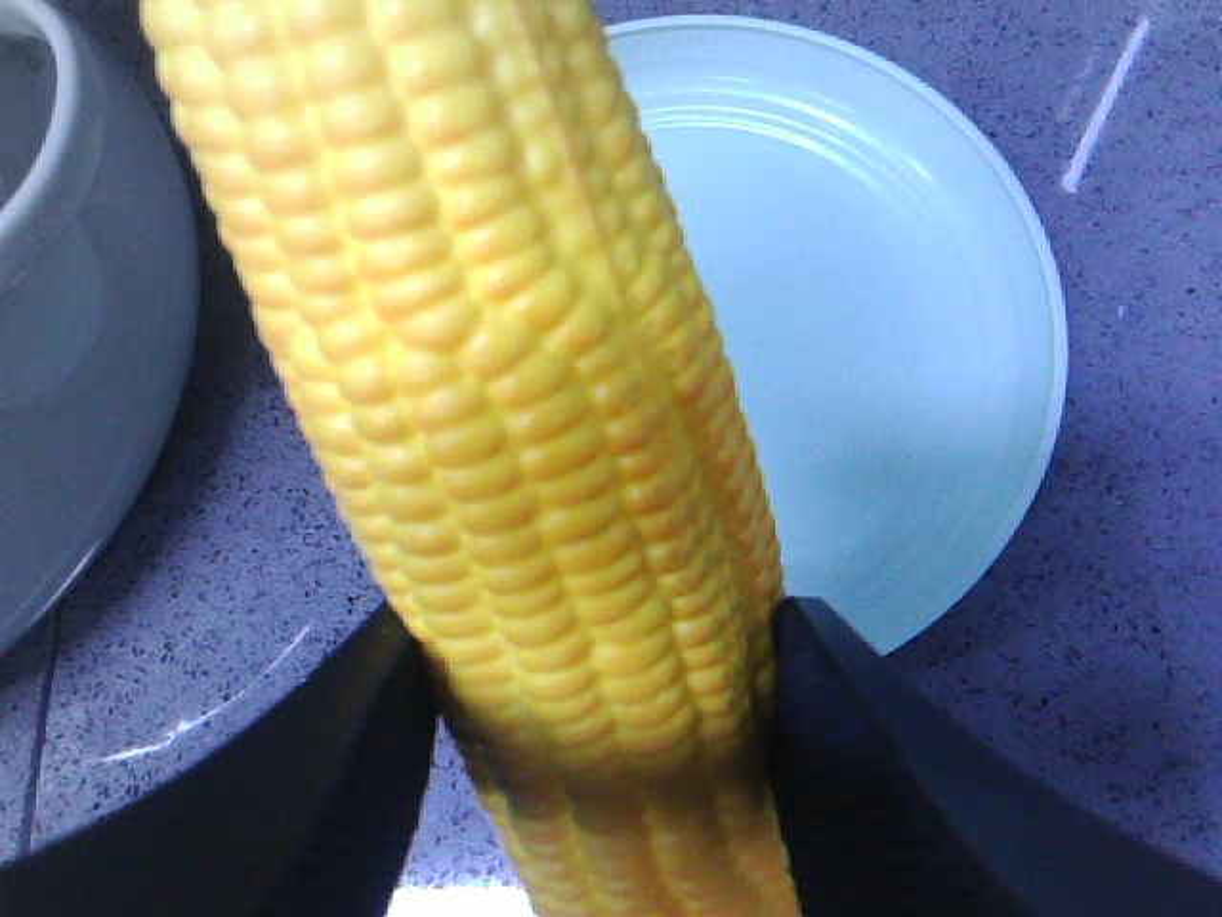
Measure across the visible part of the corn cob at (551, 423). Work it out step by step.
Real span ≈ 4.4 cm
Edges: (340, 510), (722, 354)
Span in the image = √((722 − 340)² + (510 − 354)²) = 413 px
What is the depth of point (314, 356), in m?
0.092
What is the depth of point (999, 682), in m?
0.246
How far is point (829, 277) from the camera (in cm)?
27.9
